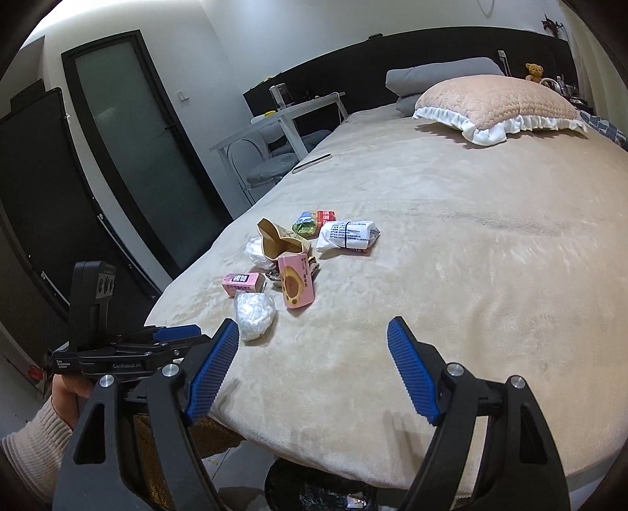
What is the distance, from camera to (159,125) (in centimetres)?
123.1

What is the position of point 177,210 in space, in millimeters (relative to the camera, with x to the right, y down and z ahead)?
(-909, -346, 1448)

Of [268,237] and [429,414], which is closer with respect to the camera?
[429,414]

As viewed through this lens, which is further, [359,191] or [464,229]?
[359,191]

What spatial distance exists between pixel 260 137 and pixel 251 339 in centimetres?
186.8

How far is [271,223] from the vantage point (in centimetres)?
32.7

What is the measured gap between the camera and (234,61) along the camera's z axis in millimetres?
1628

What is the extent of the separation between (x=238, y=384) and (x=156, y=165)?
1596 mm

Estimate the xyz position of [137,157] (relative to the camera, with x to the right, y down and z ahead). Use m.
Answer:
(-1.108, -0.660, 1.137)

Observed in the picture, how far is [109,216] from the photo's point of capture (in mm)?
1010

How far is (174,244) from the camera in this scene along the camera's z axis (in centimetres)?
143.6

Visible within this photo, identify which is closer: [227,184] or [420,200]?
[420,200]

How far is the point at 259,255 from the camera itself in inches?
14.47

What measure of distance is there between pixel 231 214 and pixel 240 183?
0.42m

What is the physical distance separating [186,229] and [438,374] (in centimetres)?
172.9

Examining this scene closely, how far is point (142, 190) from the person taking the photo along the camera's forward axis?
3.954ft

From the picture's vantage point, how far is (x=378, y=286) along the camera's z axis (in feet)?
0.89

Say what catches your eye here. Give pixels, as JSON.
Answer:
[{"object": "pillow", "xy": [499, 108]}]
